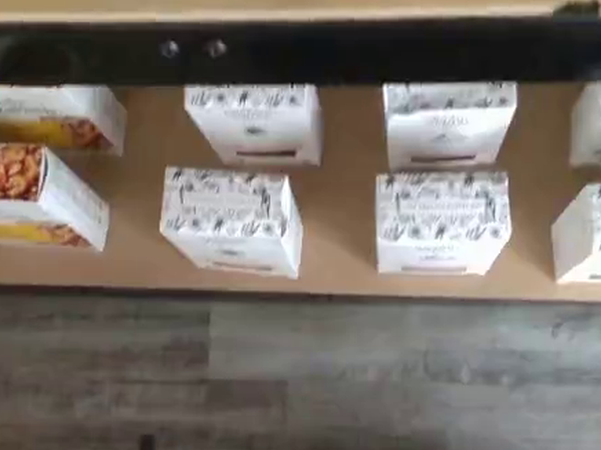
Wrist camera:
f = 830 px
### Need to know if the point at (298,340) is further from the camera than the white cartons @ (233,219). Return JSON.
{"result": true}

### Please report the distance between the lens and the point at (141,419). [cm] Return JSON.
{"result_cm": 101}

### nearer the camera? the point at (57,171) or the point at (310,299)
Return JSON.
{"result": "point at (57,171)"}

